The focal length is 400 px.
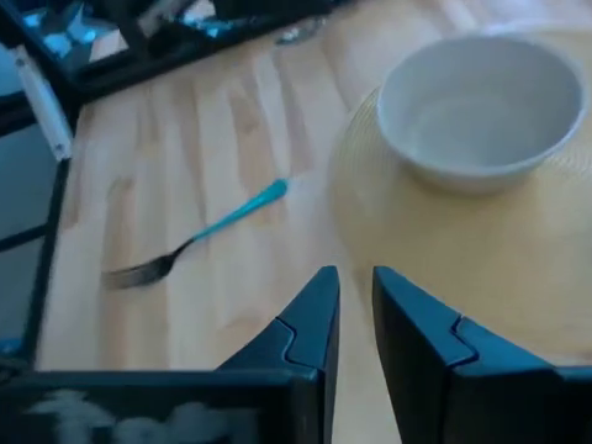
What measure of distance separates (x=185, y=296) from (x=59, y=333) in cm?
13.7

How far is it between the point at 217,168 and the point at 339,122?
15.1 cm

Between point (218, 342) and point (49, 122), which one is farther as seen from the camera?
point (49, 122)

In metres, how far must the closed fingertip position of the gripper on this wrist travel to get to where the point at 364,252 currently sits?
0.256

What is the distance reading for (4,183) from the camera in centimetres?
58.8

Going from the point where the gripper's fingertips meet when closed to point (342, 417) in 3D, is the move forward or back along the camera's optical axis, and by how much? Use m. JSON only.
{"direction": "forward", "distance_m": 0.187}

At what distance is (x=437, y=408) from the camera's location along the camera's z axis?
0.208 feet

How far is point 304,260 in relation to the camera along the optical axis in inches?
14.78

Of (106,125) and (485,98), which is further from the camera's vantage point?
(106,125)

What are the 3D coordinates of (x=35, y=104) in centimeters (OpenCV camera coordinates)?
(-35.0, -15.9, 56.3)

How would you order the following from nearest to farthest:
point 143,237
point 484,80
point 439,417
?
point 439,417 → point 484,80 → point 143,237

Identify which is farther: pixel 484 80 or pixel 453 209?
pixel 484 80

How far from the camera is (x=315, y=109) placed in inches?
18.95

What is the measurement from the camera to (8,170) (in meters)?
0.601

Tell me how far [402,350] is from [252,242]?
0.332 meters

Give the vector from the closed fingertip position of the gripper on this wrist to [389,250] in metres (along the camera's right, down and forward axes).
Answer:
(0.064, 0.008, 0.244)

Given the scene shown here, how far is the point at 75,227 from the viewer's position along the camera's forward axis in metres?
0.492

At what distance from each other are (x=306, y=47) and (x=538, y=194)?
1.196 feet

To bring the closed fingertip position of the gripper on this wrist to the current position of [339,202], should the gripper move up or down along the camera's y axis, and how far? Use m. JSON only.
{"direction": "up", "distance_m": 0.037}

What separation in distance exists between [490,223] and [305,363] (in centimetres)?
32.3

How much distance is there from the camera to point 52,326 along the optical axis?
0.424m

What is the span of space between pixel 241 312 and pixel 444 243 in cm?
19.1

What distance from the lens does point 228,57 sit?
1.949ft

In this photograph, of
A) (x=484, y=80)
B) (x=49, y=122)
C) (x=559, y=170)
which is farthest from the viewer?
(x=49, y=122)

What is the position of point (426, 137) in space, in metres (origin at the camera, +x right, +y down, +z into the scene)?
(0.135, -0.088, 0.405)

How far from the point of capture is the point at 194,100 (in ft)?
1.837

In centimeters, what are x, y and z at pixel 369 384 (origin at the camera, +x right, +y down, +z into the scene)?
(5.6, 12.4, 30.2)
